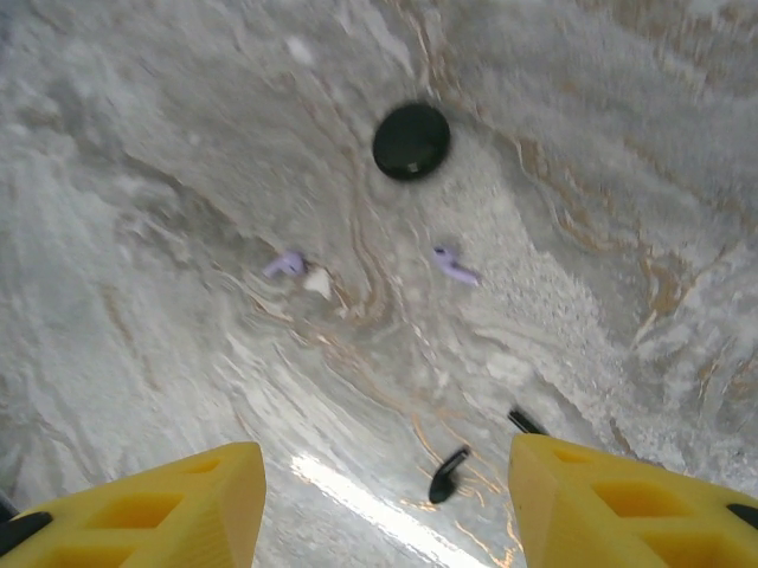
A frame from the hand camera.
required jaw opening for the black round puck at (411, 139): 1.9 in.
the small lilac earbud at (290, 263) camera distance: 12.2 in.
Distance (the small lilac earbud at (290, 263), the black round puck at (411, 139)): 4.4 in.
